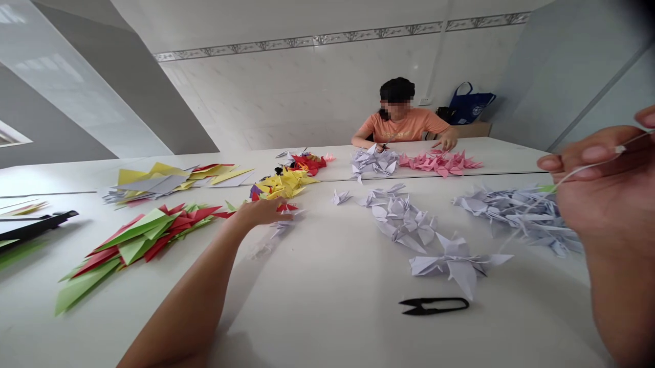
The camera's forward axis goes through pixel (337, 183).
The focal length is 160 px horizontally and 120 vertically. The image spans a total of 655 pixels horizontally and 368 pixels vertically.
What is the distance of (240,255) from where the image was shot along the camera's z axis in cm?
37.4

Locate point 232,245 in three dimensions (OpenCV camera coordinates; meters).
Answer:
(-0.167, 0.130, 0.257)

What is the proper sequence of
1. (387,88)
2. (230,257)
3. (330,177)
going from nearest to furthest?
(230,257) < (330,177) < (387,88)

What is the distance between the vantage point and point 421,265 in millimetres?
296

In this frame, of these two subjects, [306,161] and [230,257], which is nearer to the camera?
[230,257]

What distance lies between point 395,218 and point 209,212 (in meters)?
0.555

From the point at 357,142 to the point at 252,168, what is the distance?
2.312 ft

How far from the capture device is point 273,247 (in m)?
0.383

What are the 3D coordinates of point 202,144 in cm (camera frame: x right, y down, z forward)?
(-139.7, -54.4, 167.2)

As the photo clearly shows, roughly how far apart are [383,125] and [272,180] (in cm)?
96.0

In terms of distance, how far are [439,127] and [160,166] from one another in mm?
1638

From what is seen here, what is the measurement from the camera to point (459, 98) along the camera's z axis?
64.60 inches

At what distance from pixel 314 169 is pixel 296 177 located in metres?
0.125

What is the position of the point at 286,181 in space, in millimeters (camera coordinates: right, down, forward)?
(-203, -15, 632)

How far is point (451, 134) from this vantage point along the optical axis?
0.873 meters

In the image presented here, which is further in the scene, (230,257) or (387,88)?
(387,88)

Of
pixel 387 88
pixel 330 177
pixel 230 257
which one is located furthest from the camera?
pixel 387 88

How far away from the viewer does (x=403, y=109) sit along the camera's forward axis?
0.976 m

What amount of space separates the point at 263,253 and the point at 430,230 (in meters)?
0.390

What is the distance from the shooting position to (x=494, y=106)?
5.101 ft

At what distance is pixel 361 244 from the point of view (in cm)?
36.5

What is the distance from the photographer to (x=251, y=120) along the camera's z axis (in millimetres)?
1993
